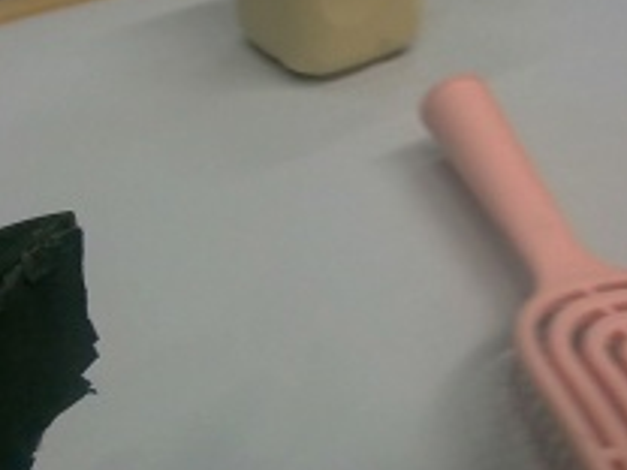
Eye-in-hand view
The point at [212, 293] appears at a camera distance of 23.6 centimeters.
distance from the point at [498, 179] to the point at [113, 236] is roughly 14.9 centimeters
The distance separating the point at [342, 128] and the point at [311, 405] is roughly 14.8 centimeters.
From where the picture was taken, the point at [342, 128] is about 30.8 centimeters away.
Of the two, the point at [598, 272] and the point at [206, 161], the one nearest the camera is the point at [598, 272].
